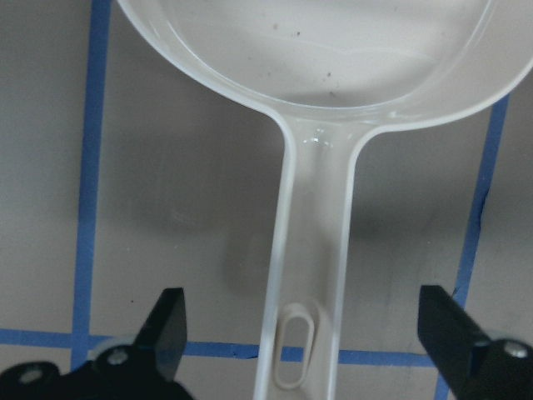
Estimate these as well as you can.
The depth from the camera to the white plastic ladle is 225 mm.
